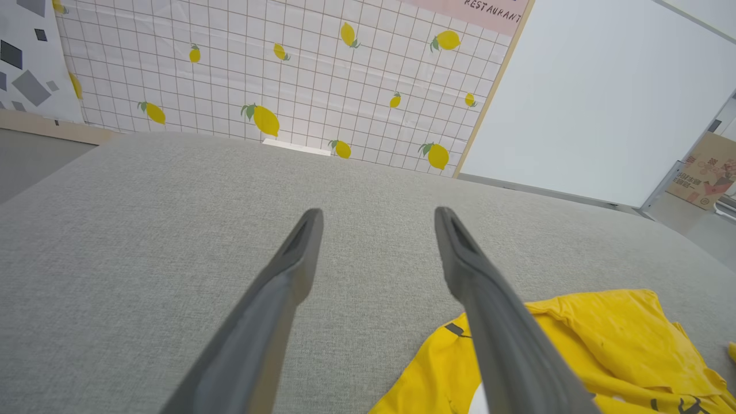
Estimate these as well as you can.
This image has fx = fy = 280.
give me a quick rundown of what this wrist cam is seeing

Two gripper fingers are over a grey surface with a crumpled yellow cloth at the lower right, with decorated and plain white panels behind.

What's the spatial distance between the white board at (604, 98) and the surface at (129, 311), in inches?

58.6

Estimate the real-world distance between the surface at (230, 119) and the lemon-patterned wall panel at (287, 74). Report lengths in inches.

9.0

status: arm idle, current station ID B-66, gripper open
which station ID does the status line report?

The station ID is B-66.

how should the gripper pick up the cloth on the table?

Pinch a raised fold between the fingers and lift slowly so it doesn't snag or drag.

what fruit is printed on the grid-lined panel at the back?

yellow lemons with green leaves

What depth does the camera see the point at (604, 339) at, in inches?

8.7

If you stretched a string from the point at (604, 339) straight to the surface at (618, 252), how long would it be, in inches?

8.8

